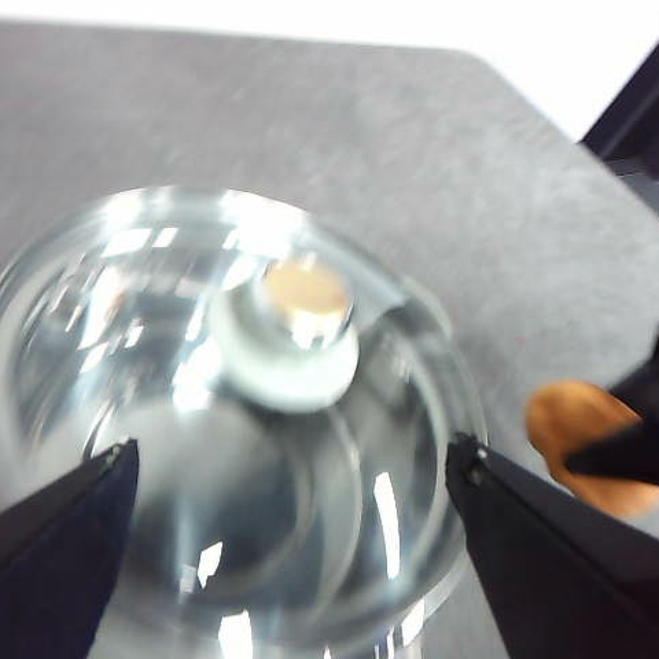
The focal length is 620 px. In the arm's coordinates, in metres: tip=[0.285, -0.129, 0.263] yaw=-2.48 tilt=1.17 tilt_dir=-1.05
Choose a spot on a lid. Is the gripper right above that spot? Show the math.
Lid: at (294, 532)
Spot straight below the gripper: (185, 640)
Offset right in the picture: about 0.074 m
Offset up in the picture: about 0.102 m
Picture right, in the arm's axes = (cos(yaw), sin(yaw)) = (cos(-2.48), sin(-2.48)) = (-0.789, -0.614)
Picture up, in the arm's axes = (-sin(yaw), cos(yaw)) = (0.614, -0.789)
Move = offset right * picture right + offset up * picture up = 0.074 * (-0.789, -0.614) + 0.102 * (0.614, -0.789) = (0.004, -0.126) m
Target = tip + move = (0.285, -0.129) + (0.004, -0.126) = (0.289, -0.255) m
Length of the move = sqrt(0.004^2 + (-0.126)^2) = 0.126 m
Lined up (within 0.02 m)? 0.126 >= 0.02, so no
